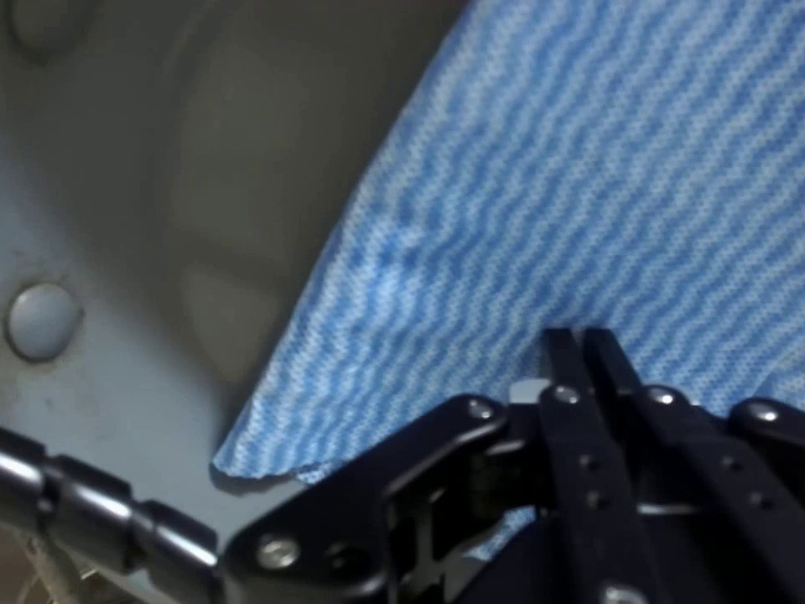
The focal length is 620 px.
Would cropping away the right half of the photo leave the rivet in it? -> yes
If you ran np.flipud on the photo, which side would the pan @ (111, 200) appear on, right or left? -> left
